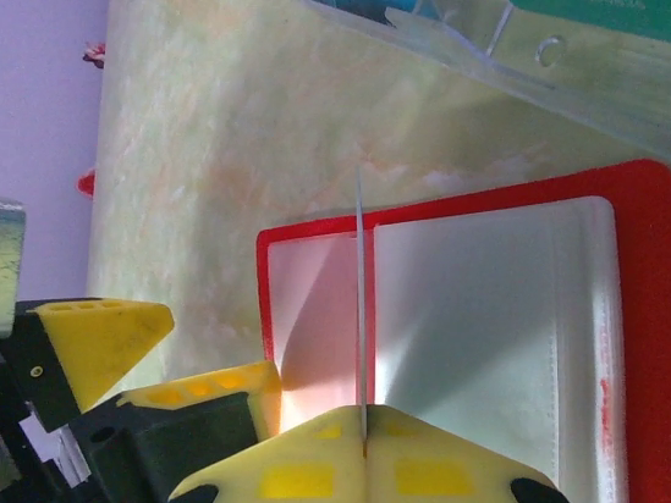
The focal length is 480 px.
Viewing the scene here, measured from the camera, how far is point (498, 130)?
0.408 ft

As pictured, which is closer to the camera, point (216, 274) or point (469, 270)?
point (469, 270)

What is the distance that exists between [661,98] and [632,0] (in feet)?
0.067

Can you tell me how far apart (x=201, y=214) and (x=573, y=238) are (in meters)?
0.231

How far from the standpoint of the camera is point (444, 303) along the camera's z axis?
0.434ft

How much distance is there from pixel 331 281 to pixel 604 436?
102mm

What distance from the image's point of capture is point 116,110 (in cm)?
49.5

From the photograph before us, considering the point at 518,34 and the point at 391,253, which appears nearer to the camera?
the point at 518,34

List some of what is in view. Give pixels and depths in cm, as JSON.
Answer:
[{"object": "holder", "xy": [648, 319], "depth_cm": 9.2}]

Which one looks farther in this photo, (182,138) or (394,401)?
(182,138)

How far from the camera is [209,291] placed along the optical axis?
0.893 ft

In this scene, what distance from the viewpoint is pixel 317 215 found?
7.49 inches

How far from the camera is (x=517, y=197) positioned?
117 millimetres

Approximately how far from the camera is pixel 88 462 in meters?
0.131

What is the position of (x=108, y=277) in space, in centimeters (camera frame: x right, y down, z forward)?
(-22.3, 2.6, 47.6)

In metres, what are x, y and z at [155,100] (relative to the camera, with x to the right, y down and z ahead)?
(-0.144, -0.122, 0.386)

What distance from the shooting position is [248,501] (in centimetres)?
6.2

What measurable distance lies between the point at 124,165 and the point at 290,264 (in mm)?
324
